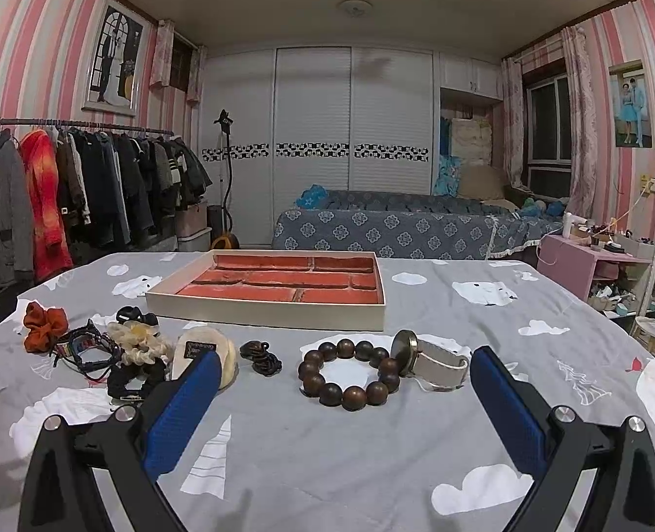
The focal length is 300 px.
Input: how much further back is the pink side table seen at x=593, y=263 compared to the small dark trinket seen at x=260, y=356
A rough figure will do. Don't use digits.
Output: Eighty-five centimetres
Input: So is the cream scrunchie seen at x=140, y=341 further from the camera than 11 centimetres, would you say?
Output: Yes
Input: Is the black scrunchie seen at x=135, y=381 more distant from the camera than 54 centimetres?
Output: No
